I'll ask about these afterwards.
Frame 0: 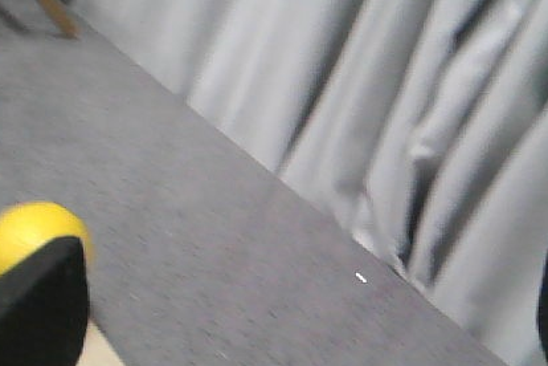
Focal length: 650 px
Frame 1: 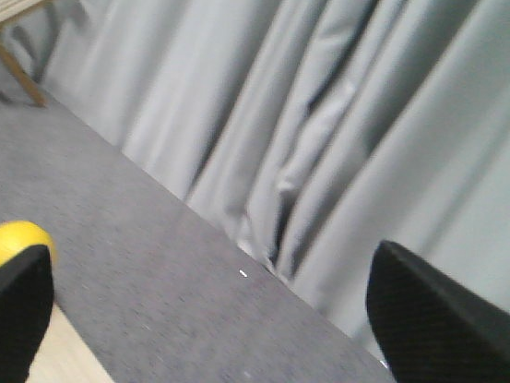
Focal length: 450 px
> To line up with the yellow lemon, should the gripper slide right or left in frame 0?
left
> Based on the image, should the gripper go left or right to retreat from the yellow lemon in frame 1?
right
